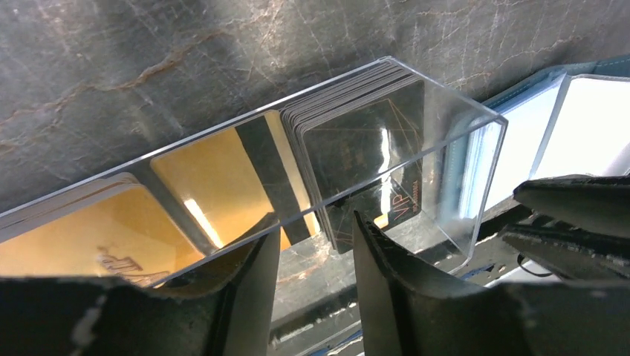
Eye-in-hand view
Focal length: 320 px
### Give the depth of pixel (102,254) relative to the camera. A rough figure will do. Spell it out.
Twelve centimetres

### Give the depth of pixel (173,226) relative to the camera. A rough figure will do. Spell it out.
Thirteen centimetres

### Give the depth of pixel (226,116) relative to the camera. A rough figure will do. Spell it out.
Thirteen centimetres

### Give the depth of pixel (251,336) relative to the camera. A rough figure will do. Spell it out.
Eight centimetres

### Give the depth of pixel (114,41) relative to the camera. A rough figure will do. Spell it out.
Ten centimetres

